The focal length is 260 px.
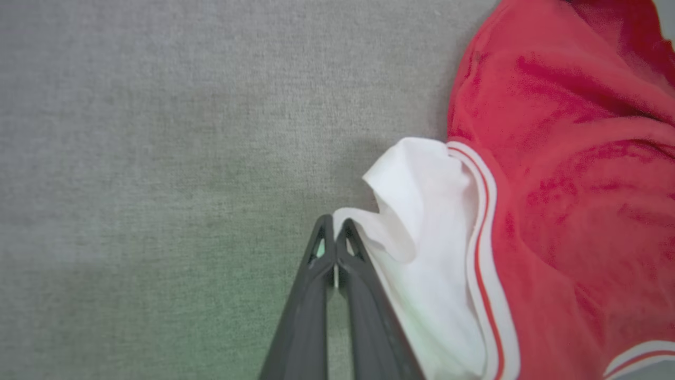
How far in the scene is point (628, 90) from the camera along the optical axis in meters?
0.17

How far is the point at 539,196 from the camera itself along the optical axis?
0.16 meters

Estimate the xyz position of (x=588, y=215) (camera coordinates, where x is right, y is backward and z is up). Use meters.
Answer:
(0.157, -0.161, -0.021)

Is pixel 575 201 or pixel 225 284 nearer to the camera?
pixel 225 284

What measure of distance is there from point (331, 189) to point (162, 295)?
9.1 cm

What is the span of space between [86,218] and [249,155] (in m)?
0.08

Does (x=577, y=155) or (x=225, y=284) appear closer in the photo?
(x=225, y=284)

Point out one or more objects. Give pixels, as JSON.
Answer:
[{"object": "sleeve", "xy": [422, 221]}]

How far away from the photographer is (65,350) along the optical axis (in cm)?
10.3

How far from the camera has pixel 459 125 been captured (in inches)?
5.94

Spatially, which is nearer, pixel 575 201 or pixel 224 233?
pixel 224 233

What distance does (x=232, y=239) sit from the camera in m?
0.12

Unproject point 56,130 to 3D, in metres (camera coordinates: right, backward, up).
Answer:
(-0.134, -0.116, 0.025)

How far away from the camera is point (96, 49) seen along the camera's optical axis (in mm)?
129

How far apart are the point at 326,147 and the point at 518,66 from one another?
0.446 ft

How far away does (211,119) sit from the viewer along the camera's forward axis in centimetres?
13.0

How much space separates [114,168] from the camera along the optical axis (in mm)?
117

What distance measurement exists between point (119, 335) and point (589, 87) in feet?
0.98
